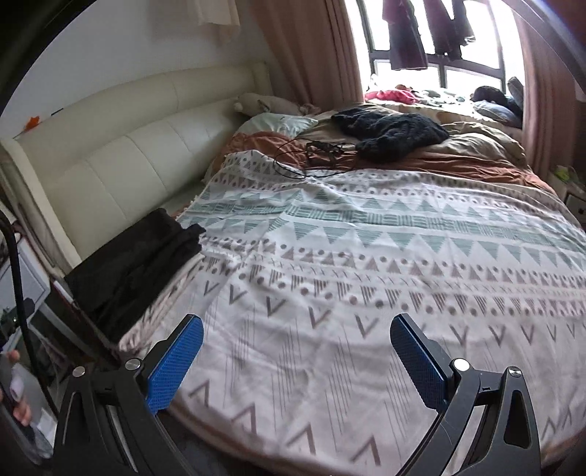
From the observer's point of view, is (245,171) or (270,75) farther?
(270,75)

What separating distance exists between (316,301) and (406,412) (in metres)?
0.236

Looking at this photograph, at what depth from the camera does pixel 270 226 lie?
1.940 ft

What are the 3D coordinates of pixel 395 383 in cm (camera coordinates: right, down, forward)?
(13.3, 17.6, 24.4)

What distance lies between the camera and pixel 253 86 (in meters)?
1.322

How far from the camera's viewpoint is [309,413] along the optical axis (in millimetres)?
236

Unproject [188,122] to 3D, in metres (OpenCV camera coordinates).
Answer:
(-0.548, -0.666, 0.917)

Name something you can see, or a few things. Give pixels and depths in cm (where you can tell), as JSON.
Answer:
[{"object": "dark knitted garment", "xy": [392, 134], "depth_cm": 76.6}, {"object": "black cable", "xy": [311, 154]}, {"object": "patterned bedspread", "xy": [366, 264], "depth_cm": 43.1}, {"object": "rumpled brown duvet", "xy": [476, 154], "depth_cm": 68.5}]

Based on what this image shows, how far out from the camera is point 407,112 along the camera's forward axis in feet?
3.930

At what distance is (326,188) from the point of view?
68.3cm

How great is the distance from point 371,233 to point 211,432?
0.503 meters

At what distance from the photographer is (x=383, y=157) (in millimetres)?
778

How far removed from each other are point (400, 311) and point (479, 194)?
56.7 cm

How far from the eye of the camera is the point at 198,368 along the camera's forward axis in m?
0.302

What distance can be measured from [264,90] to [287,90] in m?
0.172

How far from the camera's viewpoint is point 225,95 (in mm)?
1123

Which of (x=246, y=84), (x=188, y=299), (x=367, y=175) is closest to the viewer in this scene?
(x=188, y=299)

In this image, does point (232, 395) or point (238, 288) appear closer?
point (232, 395)
